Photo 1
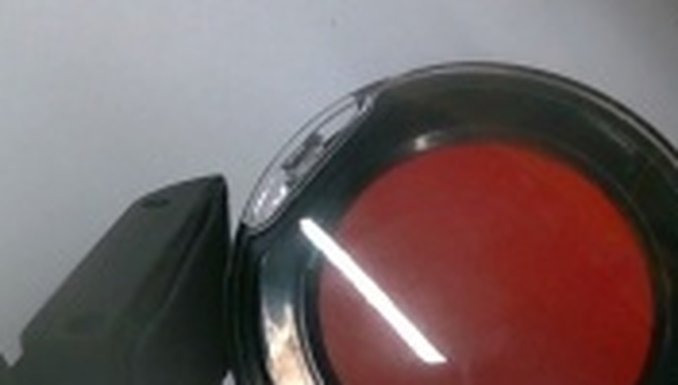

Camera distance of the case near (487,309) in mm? Around 84 millimeters.
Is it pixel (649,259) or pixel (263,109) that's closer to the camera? Pixel (649,259).
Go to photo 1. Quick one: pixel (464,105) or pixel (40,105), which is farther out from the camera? Pixel (40,105).
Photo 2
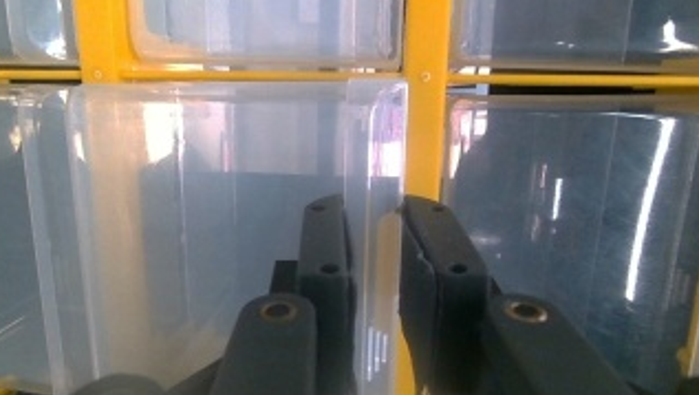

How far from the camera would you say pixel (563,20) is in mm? Around 131 millimeters.
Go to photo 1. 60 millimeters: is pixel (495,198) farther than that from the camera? Yes.
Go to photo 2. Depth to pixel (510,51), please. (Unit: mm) Around 132 millimeters.
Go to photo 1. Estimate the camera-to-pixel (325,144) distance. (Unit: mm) Around 91 millimeters.
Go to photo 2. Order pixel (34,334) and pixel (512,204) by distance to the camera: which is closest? Pixel (512,204).
